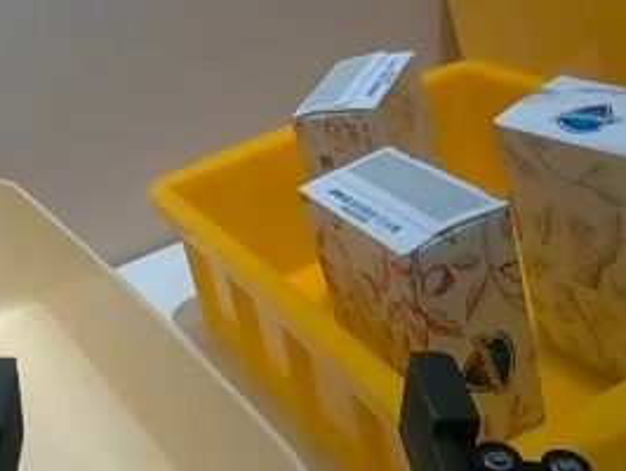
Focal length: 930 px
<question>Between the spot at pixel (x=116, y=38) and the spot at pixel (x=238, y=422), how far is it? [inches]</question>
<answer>10.5 inches.</answer>
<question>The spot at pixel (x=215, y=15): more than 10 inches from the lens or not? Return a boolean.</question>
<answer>True</answer>
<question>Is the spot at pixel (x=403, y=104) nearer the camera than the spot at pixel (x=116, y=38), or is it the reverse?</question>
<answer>The spot at pixel (x=403, y=104).</answer>
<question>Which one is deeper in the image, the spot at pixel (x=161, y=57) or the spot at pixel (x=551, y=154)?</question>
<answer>The spot at pixel (x=161, y=57).</answer>
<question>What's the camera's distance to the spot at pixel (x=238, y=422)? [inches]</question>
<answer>10.3 inches.</answer>
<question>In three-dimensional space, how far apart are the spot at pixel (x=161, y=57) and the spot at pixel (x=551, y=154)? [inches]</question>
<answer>9.7 inches.</answer>
